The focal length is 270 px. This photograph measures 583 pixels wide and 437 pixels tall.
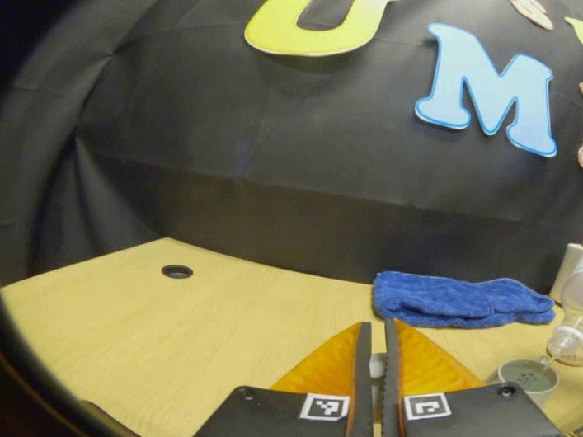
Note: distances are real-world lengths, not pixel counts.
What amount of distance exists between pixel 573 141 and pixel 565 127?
5.0cm

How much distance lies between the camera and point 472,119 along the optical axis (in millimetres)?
415

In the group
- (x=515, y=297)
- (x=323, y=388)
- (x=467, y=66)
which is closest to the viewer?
(x=323, y=388)

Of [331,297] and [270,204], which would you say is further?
[270,204]

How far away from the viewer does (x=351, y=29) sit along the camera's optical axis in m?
0.420

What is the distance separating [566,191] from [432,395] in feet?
2.293

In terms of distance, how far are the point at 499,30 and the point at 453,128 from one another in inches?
16.43

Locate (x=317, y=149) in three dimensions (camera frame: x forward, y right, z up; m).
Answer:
(0.486, 0.044, 0.148)

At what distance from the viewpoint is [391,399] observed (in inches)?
2.49

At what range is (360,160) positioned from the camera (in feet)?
1.555

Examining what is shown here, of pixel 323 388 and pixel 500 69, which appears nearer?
pixel 323 388

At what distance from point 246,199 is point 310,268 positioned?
0.670ft

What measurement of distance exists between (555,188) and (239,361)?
0.724m

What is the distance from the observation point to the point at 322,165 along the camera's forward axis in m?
0.488

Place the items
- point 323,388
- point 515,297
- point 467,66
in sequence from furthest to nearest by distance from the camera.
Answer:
point 467,66 > point 515,297 > point 323,388

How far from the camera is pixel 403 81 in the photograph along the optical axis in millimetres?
437

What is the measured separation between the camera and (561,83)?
0.321 meters

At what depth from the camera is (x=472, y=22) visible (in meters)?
0.373

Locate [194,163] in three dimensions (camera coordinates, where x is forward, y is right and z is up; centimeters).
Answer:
(53.2, -21.6, 12.6)

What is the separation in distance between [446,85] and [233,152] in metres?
0.473

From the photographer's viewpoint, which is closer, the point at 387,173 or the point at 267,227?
the point at 387,173

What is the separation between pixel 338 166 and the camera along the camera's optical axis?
48.3 centimetres

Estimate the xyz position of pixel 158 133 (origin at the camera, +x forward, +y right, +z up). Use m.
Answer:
(0.544, -0.333, 0.211)
